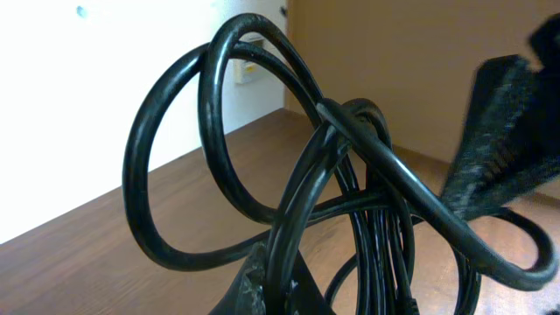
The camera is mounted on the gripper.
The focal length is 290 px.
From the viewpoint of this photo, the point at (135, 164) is 8 cm away.
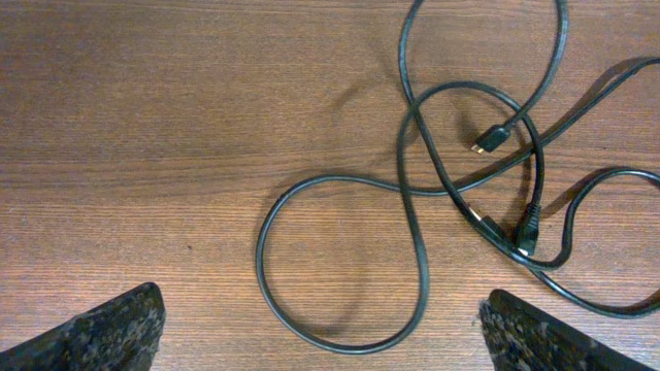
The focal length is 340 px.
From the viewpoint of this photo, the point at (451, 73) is 29 cm away.
